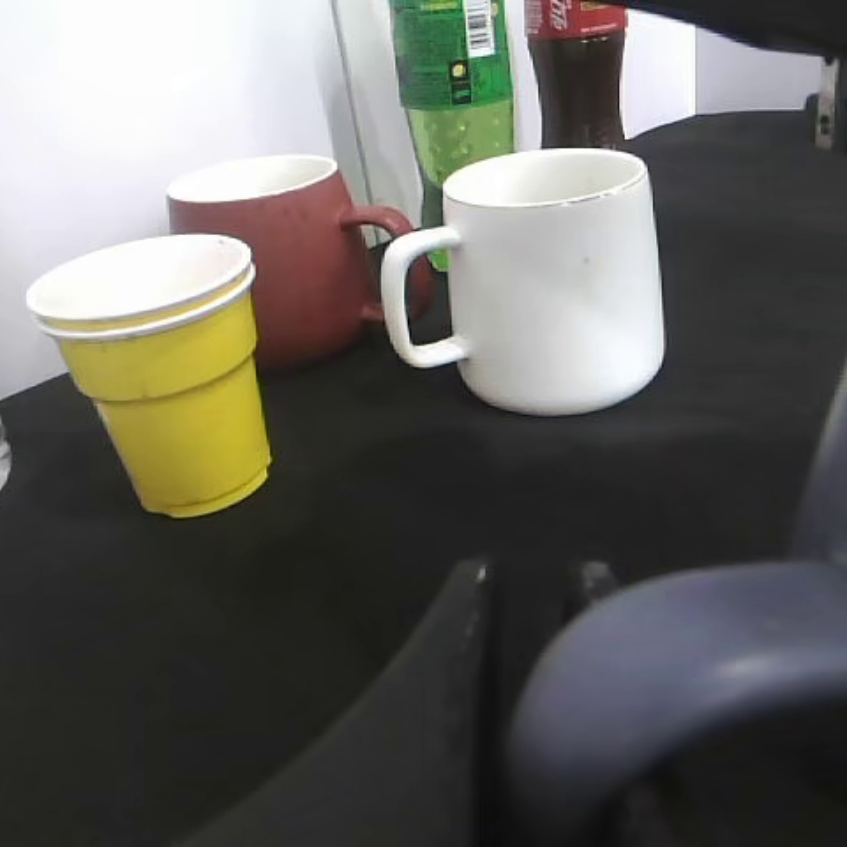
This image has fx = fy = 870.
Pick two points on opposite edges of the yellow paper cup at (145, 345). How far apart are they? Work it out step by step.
Physical size ≈ 10.2 cm
Edge pixels: (137, 240), (160, 514)
Size in pixels = √((160 − 137)² + (514 − 240)²) = 275 px
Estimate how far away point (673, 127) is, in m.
0.772
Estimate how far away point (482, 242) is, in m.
0.324
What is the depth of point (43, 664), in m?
0.246
